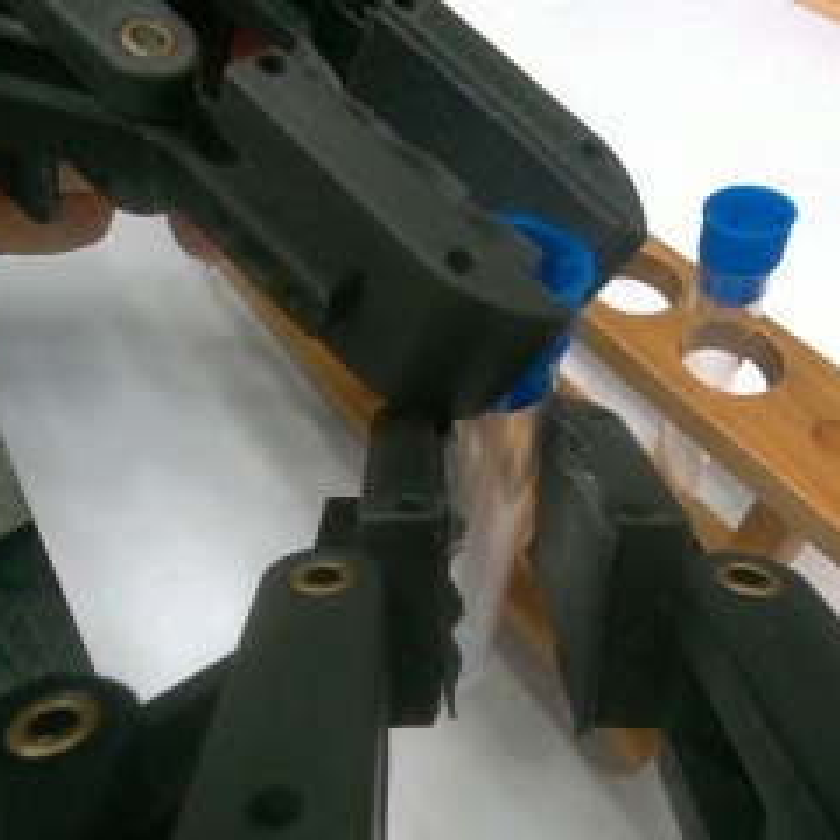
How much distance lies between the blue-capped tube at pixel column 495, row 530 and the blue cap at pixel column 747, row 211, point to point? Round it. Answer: 9 centimeters
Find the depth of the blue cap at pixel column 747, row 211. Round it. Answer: 14 centimeters
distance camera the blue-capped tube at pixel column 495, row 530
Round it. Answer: 9 centimeters
